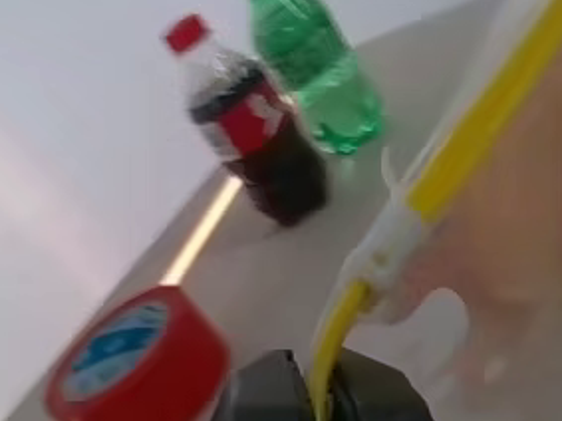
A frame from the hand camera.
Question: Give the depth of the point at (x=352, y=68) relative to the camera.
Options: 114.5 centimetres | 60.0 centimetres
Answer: 60.0 centimetres

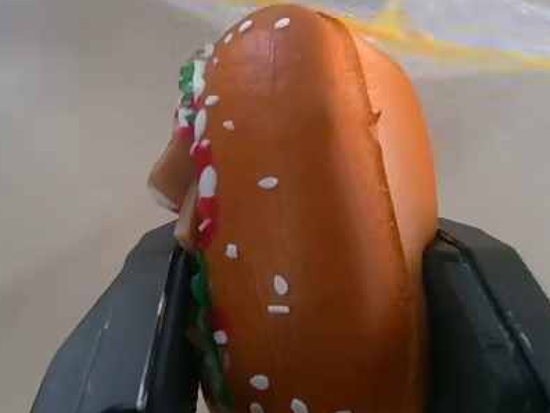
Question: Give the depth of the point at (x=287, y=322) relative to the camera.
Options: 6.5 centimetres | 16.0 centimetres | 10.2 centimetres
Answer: 6.5 centimetres

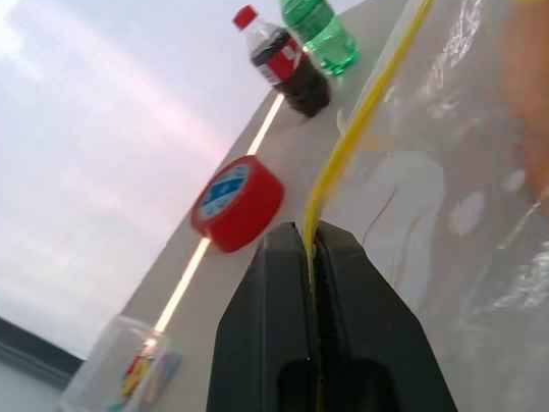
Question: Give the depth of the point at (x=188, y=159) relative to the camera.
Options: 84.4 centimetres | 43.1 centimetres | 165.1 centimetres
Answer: 84.4 centimetres

